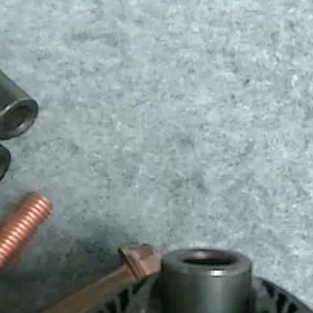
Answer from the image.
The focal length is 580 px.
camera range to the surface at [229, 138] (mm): 207
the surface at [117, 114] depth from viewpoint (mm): 210
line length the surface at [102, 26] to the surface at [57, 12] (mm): 18
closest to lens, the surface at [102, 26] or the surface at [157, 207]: surface at [157, 207]
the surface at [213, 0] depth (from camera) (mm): 245
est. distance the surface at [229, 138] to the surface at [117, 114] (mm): 40
